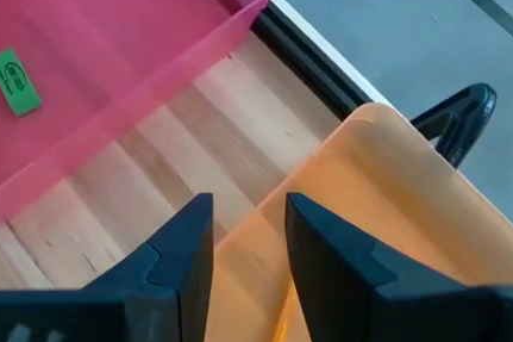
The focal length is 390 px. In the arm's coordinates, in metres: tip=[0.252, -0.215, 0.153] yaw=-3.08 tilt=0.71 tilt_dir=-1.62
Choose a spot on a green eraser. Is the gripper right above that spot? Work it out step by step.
Green eraser: pixel (14, 84)
Going straight down, the gripper lands at: (211, 253)
Gap right in the image: about -0.142 m
Gap up in the image: about 0.113 m
Image right, in the arm's axes = (cos(yaw), sin(yaw)) = (cos(-3.08), sin(-3.08)) = (-0.998, -0.062)
Image up, in the arm's axes = (-sin(yaw), cos(yaw)) = (0.062, -0.998)
Move = gap right * image right + gap up * image up = -0.142 * (-0.998, -0.062) + 0.113 * (0.062, -0.998) = (0.149, -0.104) m
Target = tip + move = (0.252, -0.215) + (0.149, -0.104) = (0.401, -0.319) m
Length of the move = sqrt(0.149^2 + (-0.104)^2) = 0.182 m
Lined up (within 0.02 m)? 0.182 >= 0.02, so no
